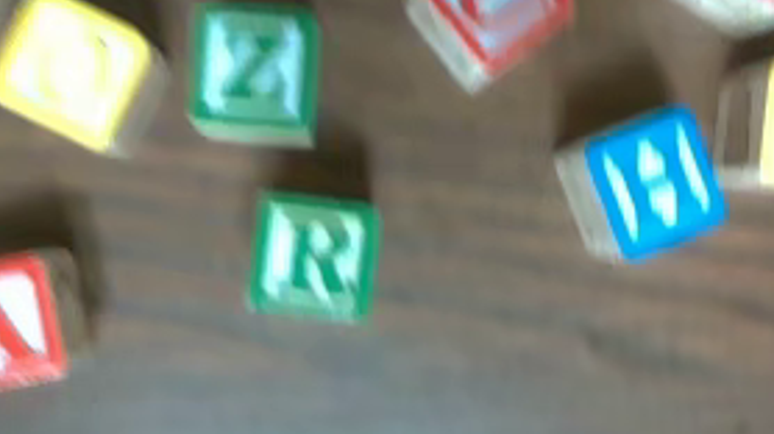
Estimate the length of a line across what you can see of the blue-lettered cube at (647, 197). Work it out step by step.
Actual span ≈ 3.4 cm
Endpoints: (618, 125), (668, 249)
Apparent span = √((668 − 618)² + (249 − 125)²) = 134 px
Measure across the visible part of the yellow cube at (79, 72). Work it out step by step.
Actual span ≈ 3.1 cm
Endpoints: (50, 130), (108, 16)
Apparent span = √((108 − 50)² + (130 − 16)²) = 128 px
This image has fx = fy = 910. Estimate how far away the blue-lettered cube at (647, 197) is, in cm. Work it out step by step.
Distance = focal length × actual span / apparent span = 910 × 3.4 / 134 = 23.1 cm
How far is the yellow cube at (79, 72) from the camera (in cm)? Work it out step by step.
Distance = focal length × actual span / apparent span = 910 × 3.1 / 128 = 22.0 cm
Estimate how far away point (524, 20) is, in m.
0.225
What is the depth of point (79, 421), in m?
0.249
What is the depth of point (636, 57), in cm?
25.9
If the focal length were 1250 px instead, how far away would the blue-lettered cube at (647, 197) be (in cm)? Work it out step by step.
Distance = focal length × actual span / apparent span = 1250 × 3.4 / 134 = 31.7 cm
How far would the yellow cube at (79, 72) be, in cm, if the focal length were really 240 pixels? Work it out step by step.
Distance = focal length × actual span / apparent span = 240 × 3.1 / 128 = 5.8 cm
